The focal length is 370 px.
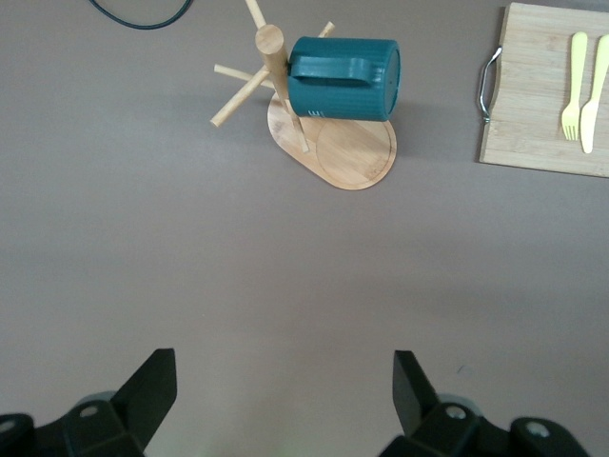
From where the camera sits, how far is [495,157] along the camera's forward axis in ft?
1.916

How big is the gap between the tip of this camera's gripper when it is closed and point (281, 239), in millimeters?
462

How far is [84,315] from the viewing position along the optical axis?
25.33 inches

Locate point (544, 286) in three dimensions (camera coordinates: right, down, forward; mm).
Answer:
(405, 91, 625)

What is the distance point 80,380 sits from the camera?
65.9cm

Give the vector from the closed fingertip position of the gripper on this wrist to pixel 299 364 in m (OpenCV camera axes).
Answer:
(-0.004, 0.170, 0.485)

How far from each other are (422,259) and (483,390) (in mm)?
267

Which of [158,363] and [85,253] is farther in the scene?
[85,253]

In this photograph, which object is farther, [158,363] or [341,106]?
[341,106]

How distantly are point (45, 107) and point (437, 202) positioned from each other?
663 millimetres

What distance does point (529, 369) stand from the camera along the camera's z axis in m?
0.645

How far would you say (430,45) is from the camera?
1.897 feet

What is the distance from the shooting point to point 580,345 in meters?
0.638

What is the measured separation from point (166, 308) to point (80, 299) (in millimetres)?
152

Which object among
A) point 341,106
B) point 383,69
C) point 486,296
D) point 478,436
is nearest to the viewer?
point 478,436

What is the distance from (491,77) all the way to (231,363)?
2.110 ft

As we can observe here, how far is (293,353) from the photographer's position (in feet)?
2.123

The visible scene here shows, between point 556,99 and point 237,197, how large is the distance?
0.528 m

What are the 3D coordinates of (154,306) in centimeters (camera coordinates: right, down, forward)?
(-26.6, 12.8, 64.0)

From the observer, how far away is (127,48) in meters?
0.586

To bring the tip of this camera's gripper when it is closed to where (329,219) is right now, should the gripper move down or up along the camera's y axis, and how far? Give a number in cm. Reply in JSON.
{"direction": "up", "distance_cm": 8.4}

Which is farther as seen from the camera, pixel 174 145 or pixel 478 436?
pixel 174 145

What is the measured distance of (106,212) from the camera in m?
0.620

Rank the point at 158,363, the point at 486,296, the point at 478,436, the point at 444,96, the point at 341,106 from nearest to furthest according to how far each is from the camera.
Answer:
the point at 478,436
the point at 158,363
the point at 341,106
the point at 444,96
the point at 486,296

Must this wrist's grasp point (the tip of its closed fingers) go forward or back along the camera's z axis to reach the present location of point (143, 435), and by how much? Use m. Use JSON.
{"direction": "back", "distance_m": 0.043}

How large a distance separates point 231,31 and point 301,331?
50.7cm

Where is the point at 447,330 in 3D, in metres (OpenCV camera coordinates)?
(0.243, 0.171, 0.638)
